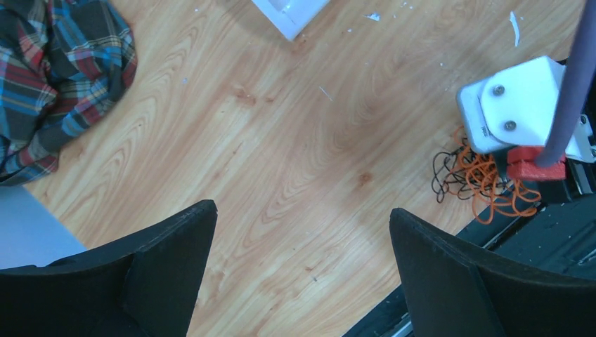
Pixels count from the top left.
Find the distance between the plaid cloth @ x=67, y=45 and the camera. Give it in millimeters.
Answer:
365 millimetres
To get my fingers lined up with the plaid cloth, which way and how far do I move sideways (millimeters)?
Answer:
292 millimetres to the left
